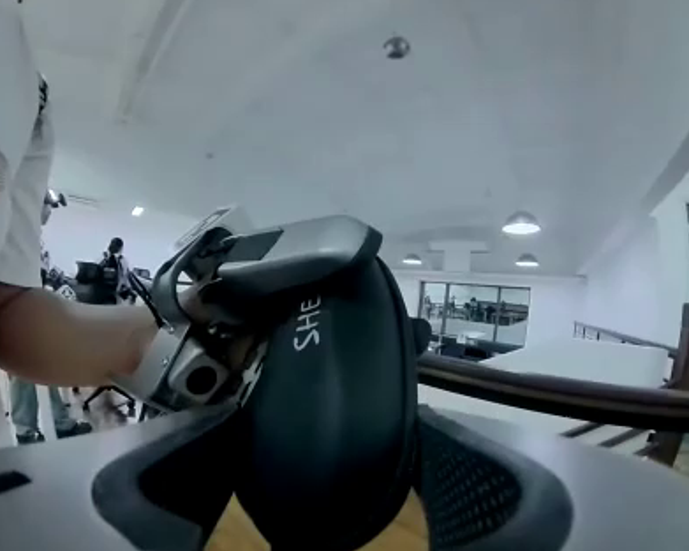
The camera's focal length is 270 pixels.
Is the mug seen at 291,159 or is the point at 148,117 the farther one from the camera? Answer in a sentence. This photo doesn't show any mug.
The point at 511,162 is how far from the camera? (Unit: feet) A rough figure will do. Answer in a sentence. The scene depth at the point at 511,162 is 11 ft.
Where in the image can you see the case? 332,400
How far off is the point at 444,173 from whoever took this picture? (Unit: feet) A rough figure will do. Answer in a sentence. Measured from the camera, the point at 444,173 is 13 ft away.
